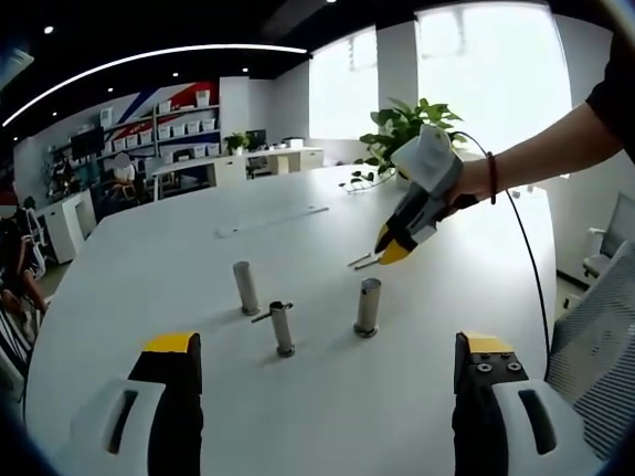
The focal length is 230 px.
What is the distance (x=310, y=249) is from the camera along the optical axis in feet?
1.370

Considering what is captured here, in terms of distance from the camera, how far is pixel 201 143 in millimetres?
4434

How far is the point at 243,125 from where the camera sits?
4.922 meters

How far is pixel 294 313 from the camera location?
0.881 feet

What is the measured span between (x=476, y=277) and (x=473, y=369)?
0.311m

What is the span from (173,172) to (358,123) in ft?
11.288

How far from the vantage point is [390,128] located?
0.823 meters

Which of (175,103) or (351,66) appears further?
(175,103)

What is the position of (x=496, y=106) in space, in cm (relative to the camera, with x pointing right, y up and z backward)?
(175.1, 128.4, -151.5)

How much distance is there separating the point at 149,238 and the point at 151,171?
4.475 m

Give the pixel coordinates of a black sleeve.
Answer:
(627,86)

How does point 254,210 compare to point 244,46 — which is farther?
point 244,46

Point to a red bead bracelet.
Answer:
(493, 177)

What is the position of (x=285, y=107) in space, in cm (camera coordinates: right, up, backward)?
(-76.8, 306.6, -488.0)

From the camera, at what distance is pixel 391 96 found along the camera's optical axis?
2.479m

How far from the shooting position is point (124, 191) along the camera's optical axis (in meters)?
2.849

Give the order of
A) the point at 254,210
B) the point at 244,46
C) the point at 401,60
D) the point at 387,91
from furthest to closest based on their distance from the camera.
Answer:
the point at 244,46 > the point at 387,91 > the point at 401,60 > the point at 254,210

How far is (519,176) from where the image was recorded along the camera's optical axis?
197mm

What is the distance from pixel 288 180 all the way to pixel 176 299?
809mm
